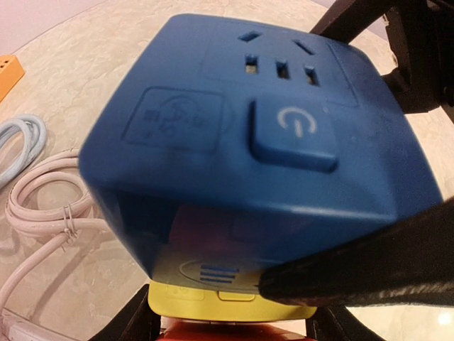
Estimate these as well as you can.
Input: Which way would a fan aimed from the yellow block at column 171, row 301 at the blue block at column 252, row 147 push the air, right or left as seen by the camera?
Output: Right
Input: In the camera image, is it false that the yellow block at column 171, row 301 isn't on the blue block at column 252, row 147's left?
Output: Yes
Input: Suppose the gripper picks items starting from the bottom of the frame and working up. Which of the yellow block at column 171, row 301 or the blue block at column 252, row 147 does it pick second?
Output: The blue block
